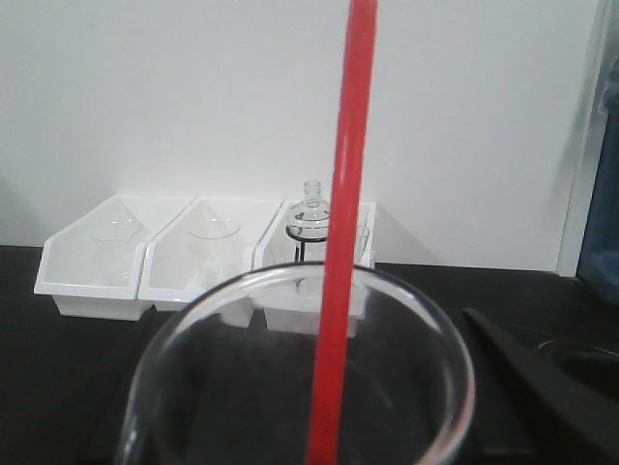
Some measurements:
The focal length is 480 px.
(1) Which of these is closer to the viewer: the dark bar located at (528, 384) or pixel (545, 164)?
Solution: dark bar located at (528, 384)
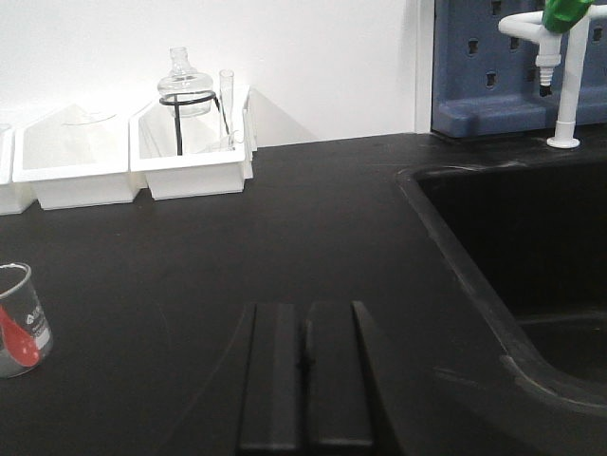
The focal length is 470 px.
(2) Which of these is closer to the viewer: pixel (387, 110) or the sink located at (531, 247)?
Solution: sink located at (531, 247)
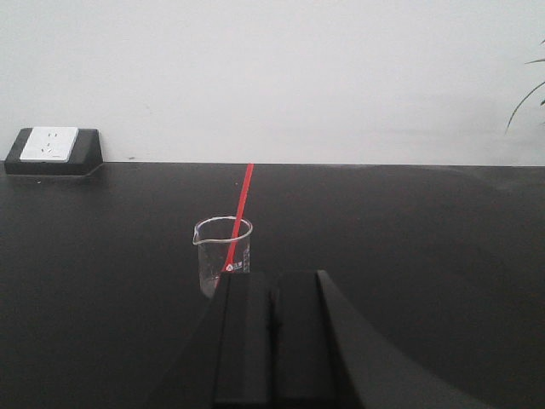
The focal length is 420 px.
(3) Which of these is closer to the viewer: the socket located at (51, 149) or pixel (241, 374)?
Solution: pixel (241, 374)
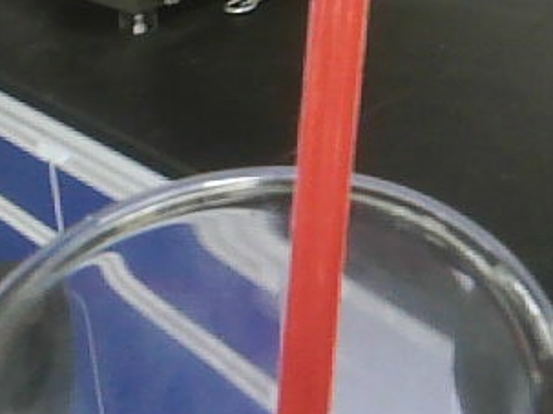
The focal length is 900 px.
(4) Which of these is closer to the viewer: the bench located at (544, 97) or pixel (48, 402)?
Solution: pixel (48, 402)
